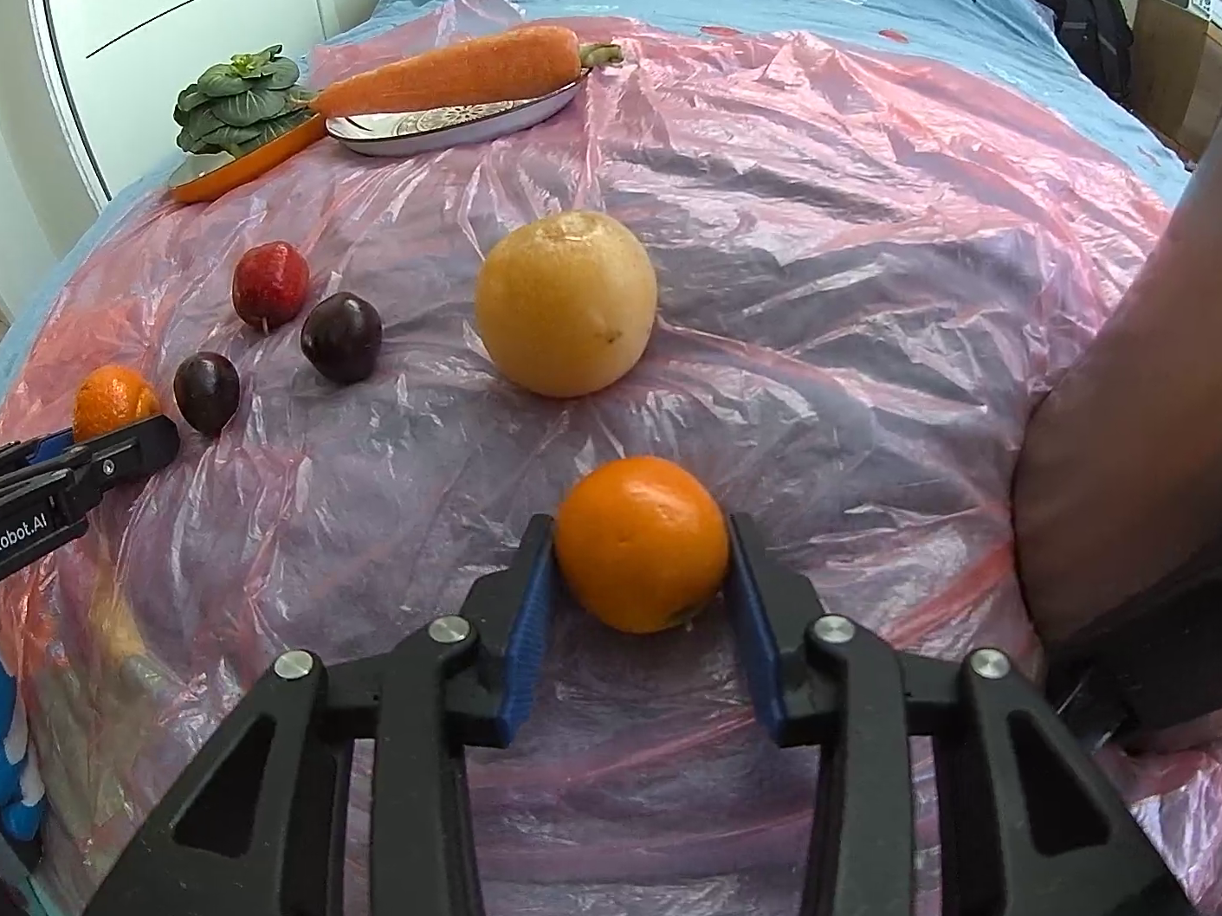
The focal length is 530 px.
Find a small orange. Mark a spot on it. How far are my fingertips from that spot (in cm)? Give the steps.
Where the fingertips would meet: pixel (644, 537), depth: about 12.9 cm
Small orange: pixel (638, 530), depth: about 9.7 cm
Forward = object depth - fingertip depth = 9.7 - 12.9 = -3.2 cm
Right of the fingertips: about -0.1 cm
Down from the fingertips: about -1.1 cm
Distance = sqrt(forward^2 + right^2 + down^2) = sqrt((-3.2)^2 + (-0.1)^2 + (-1.1)^2) = 3.4 cm
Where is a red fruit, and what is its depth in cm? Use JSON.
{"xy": [273, 272], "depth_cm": 16.9}
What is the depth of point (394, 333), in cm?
16.4
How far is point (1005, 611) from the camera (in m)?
0.100
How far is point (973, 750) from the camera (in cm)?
4.9
